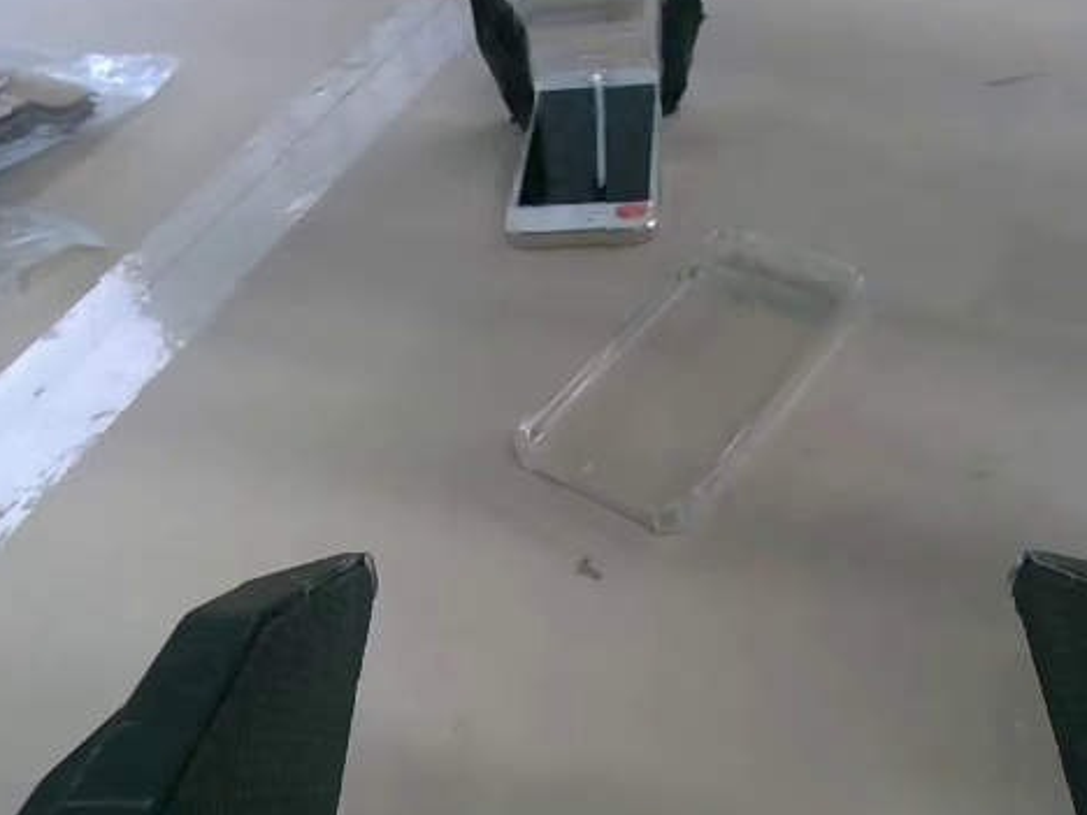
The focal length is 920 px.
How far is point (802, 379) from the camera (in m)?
0.257
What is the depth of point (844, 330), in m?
0.269
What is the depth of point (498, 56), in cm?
32.9
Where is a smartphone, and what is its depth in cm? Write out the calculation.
Location: (588, 170)
Edges: (523, 159), (658, 159)
Size in pixels = 658 − 523 = 135 px
Real size ≈ 4.8 cm
Depth = focal length × real size ÷ size in pixels = 920 × 4.8 ÷ 135 = 32.7 cm
